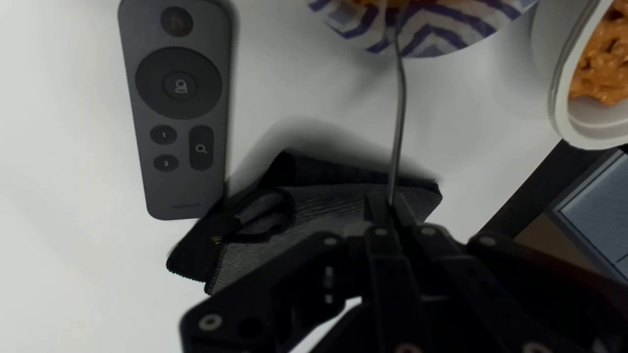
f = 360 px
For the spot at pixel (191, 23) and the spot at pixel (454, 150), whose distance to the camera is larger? That's the spot at pixel (454, 150).
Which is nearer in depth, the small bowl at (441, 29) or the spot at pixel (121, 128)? The small bowl at (441, 29) is in front.
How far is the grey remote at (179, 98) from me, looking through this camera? Approximately 17.9 cm.
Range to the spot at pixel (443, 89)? I'd say 23.1 cm.
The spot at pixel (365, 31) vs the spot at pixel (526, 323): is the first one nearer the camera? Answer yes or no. No.
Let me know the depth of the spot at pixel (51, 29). 15.1 cm.
